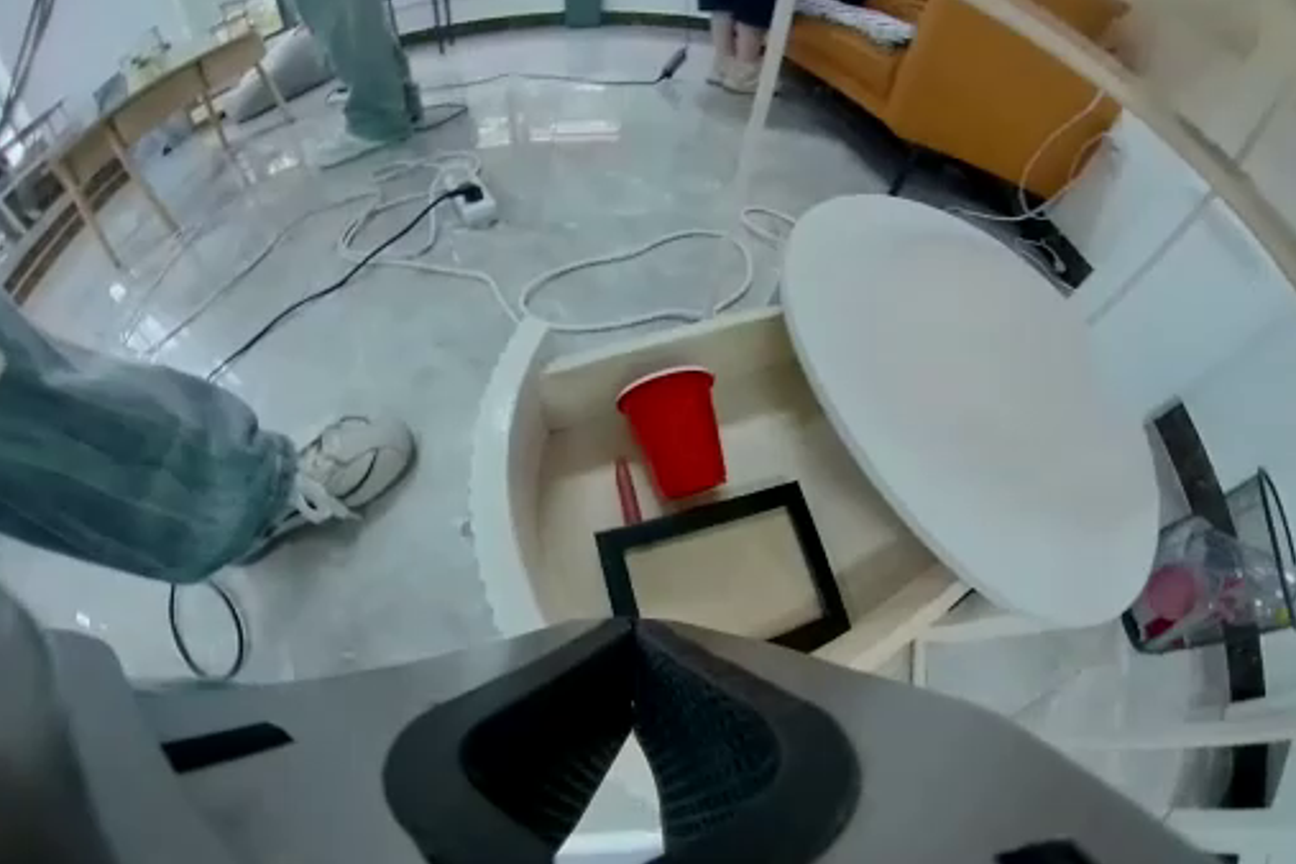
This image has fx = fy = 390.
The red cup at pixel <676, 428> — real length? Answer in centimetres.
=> Roughly 9.2 centimetres.
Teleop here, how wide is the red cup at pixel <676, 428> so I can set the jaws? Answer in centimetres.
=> I'd estimate 6.4 centimetres.
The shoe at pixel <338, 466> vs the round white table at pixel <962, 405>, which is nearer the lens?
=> The round white table is closest.
